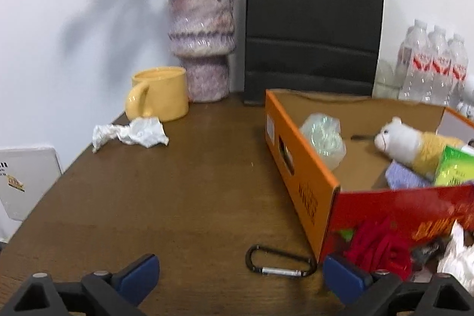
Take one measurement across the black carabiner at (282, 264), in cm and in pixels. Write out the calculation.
Actual span ≈ 5.5 cm
Edge pixels: (245, 256), (314, 271)
Apparent span = sqrt((314 - 245)^2 + (271 - 256)^2) = 71 px
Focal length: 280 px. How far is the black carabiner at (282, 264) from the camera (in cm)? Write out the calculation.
Depth = focal length * actual span / apparent span = 280 * 5.5 / 71 = 21.7 cm
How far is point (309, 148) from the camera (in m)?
0.213
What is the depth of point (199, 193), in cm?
28.6
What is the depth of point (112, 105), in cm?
65.1
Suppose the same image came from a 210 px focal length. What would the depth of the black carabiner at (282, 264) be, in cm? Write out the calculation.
Depth = focal length * actual span / apparent span = 210 * 5.5 / 71 = 16.3 cm
